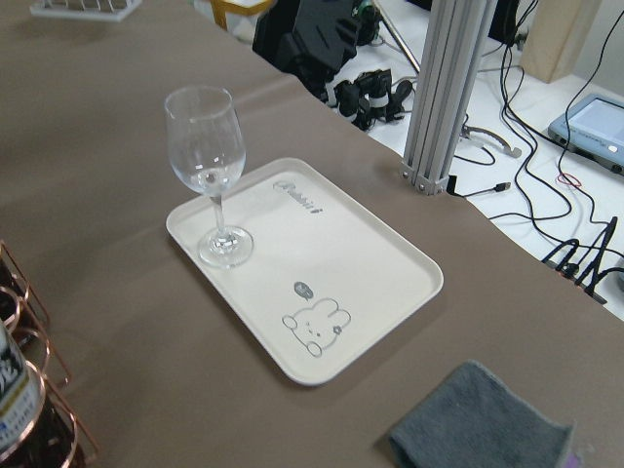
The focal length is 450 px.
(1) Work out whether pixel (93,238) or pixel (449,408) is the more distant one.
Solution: pixel (93,238)
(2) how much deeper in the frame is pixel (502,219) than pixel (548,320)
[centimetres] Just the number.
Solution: 25.9
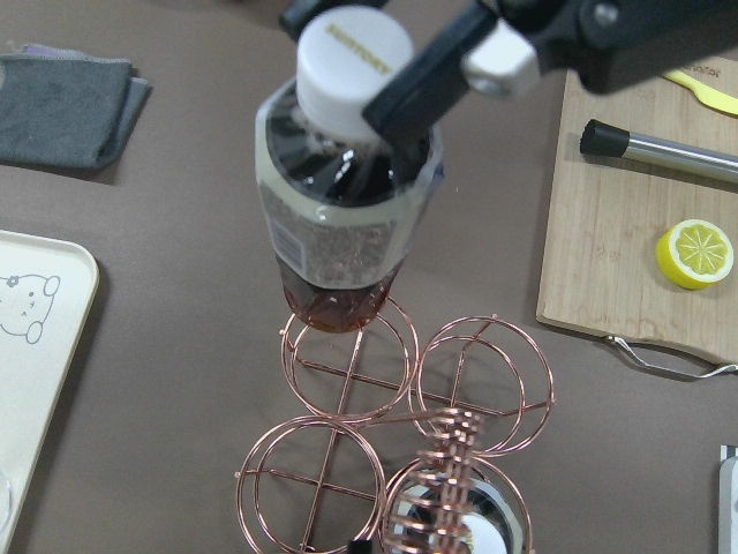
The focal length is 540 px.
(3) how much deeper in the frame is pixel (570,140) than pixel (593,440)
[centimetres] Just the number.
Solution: 8.2
